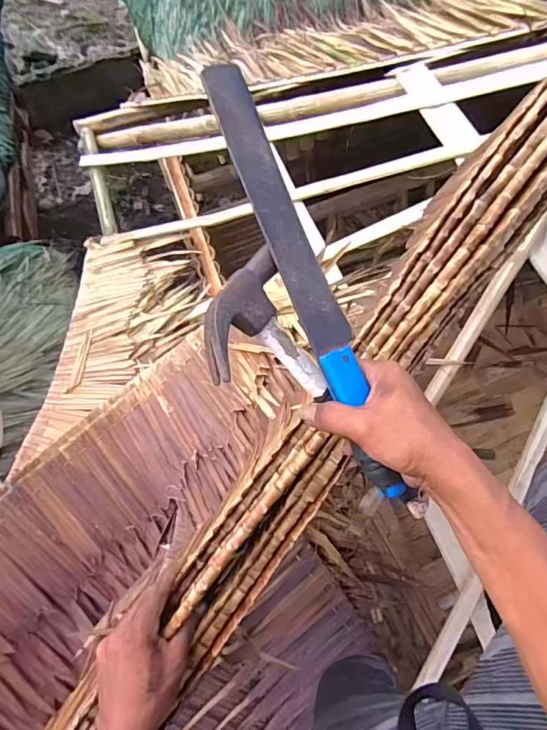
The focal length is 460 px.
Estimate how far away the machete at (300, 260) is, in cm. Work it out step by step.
Edges: (218, 63), (390, 497)
Physical size ≈ 36.7 cm
Size in pixels = √((390 − 218)² + (497 − 63)²) = 467 px
Depth = focal length × physical size ÷ size in pixels = 460 × 36.7 ÷ 467 = 36.1 cm
